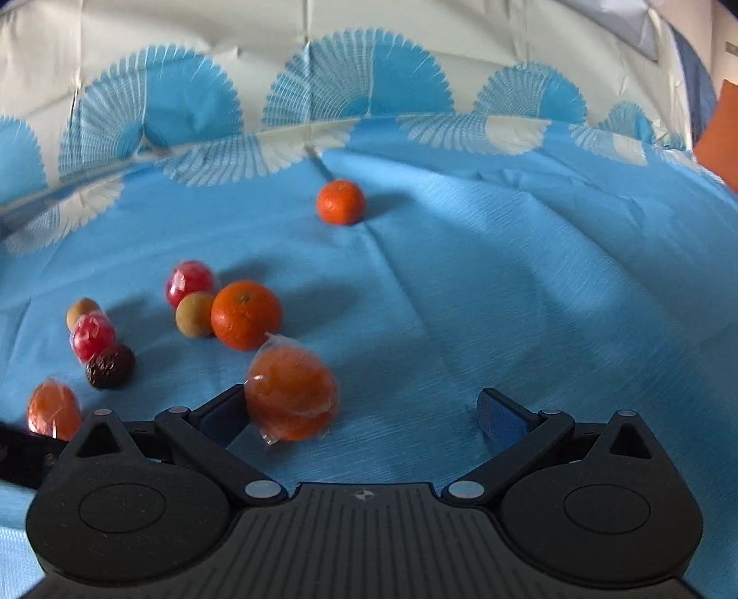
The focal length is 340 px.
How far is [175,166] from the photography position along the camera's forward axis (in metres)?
0.353

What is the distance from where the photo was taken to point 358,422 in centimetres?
14.3

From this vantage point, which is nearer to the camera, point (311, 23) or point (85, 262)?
point (85, 262)

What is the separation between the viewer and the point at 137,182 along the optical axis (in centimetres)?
33.9

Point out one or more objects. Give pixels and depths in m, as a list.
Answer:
- blue cloth (508, 277): 0.208 m

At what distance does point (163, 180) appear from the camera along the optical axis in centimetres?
34.1

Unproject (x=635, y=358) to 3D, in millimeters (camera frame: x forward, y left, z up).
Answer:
(143, -144, -27)

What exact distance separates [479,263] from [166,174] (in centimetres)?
36.7

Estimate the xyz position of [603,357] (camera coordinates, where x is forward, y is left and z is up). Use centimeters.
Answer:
(15.6, -13.0, -2.7)

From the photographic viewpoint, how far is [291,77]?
35.7 cm

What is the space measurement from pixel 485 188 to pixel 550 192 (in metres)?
0.097

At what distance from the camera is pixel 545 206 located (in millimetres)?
226

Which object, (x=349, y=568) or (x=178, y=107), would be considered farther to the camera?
(x=178, y=107)

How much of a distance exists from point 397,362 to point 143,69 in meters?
0.460

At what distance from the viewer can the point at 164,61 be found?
0.959 ft

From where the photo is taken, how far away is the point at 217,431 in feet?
0.320

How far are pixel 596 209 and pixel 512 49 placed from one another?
326mm

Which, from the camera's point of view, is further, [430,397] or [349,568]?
[430,397]
